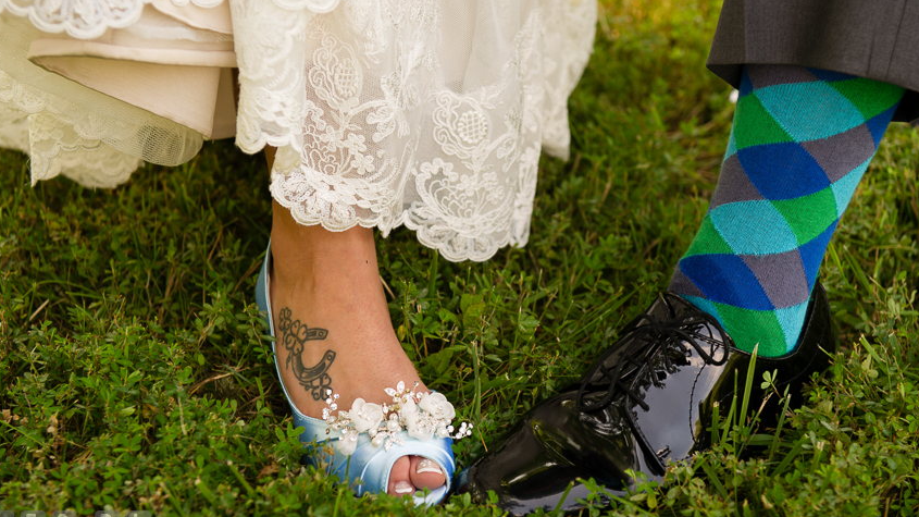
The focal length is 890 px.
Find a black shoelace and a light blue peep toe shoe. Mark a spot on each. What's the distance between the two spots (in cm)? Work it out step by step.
Black shoelace: pixel (642, 358), depth: about 58.8 cm
Light blue peep toe shoe: pixel (371, 428), depth: about 56.4 cm
Difference across the image: about 18.1 cm
Depth difference = 58.8 - 56.4 = 2.4 cm
Straight-line distance = sqrt(difference across the image^2 + depth difference^2) = sqrt(18.1^2 + 2.4^2) = 18.3 cm
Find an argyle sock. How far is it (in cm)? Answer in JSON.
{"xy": [782, 198], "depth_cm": 58.9}
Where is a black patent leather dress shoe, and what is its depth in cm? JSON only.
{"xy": [641, 408], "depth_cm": 56.7}
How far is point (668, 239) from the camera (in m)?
0.758
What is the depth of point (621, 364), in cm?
58.6
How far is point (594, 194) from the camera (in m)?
0.811
